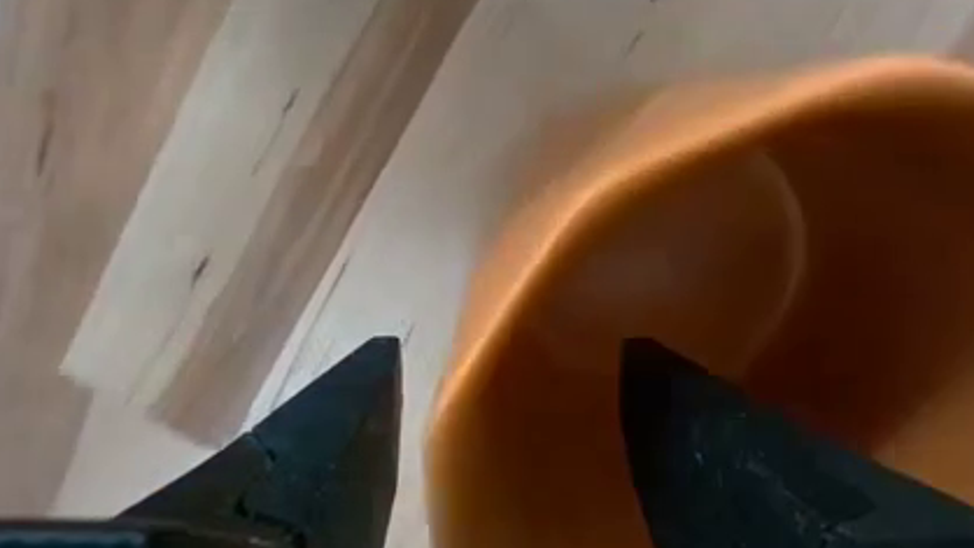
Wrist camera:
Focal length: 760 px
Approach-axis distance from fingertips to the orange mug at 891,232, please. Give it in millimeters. For the fingertips to be even with the orange mug at 891,232, the arm must advance 32 mm.
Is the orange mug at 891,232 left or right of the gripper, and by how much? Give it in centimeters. To line the gripper up with the orange mug at 891,232, it needs to move 6.9 cm right.
